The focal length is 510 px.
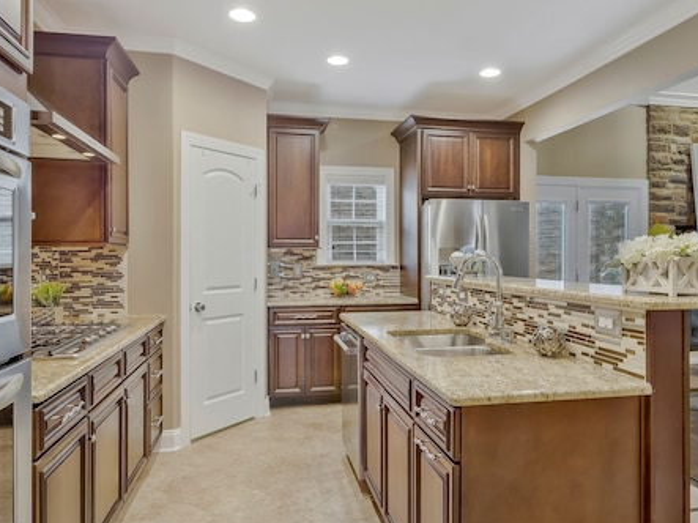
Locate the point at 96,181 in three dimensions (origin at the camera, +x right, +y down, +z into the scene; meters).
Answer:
(-1.47, -0.46, 2.96)

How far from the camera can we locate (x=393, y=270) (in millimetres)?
5208

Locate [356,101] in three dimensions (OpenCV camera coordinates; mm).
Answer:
(75, -1511, 4763)

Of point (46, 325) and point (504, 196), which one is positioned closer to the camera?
point (46, 325)

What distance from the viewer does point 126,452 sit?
259 centimetres

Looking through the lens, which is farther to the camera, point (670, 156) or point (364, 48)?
point (670, 156)

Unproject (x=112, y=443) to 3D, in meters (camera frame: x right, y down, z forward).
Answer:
(-1.10, 0.85, 2.38)

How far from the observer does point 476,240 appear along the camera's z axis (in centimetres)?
453

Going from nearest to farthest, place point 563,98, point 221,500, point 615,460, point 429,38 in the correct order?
point 615,460 < point 221,500 < point 429,38 < point 563,98

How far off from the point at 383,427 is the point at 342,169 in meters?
3.24

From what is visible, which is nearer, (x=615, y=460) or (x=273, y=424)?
(x=615, y=460)

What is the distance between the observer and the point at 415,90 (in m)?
4.47

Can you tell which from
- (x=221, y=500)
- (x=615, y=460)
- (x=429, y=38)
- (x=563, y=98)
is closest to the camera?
(x=615, y=460)

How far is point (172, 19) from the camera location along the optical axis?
124 inches

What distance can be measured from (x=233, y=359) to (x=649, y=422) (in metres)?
2.89

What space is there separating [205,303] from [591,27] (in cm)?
318

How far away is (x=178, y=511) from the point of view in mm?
2639

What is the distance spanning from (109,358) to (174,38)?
7.22 ft

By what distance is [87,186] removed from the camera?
9.67ft

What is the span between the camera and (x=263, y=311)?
411 cm

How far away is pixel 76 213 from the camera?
2.92 metres

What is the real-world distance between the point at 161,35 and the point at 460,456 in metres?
3.18

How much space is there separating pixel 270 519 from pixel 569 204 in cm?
471
